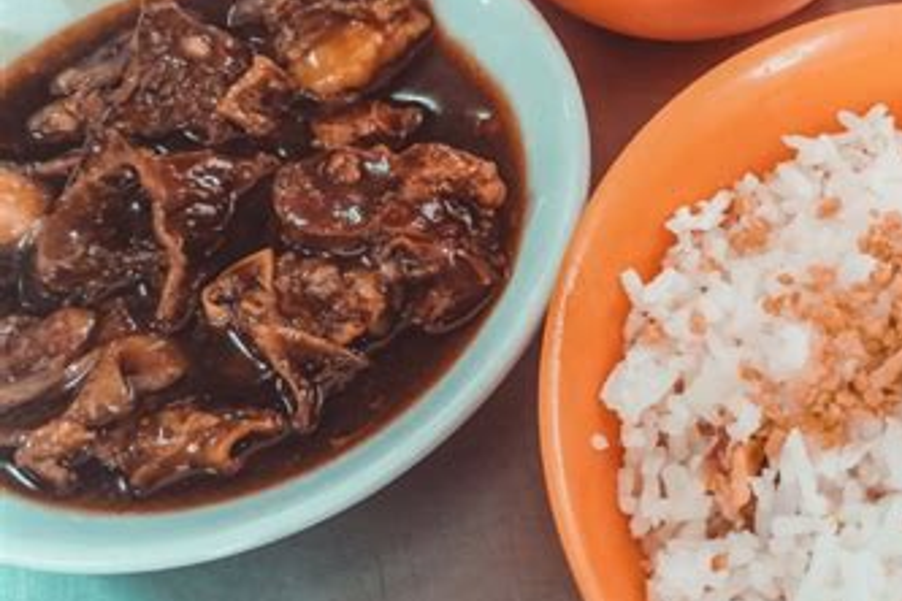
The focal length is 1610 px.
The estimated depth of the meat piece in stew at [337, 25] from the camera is 42.1cm.
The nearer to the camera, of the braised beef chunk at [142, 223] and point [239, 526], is point [239, 526].
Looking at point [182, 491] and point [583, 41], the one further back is point [583, 41].
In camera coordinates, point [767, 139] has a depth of 39.6cm.
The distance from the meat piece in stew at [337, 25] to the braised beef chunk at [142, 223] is 7.1cm.
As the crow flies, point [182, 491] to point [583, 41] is 17.5cm.
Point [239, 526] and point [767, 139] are 15.4cm apart.
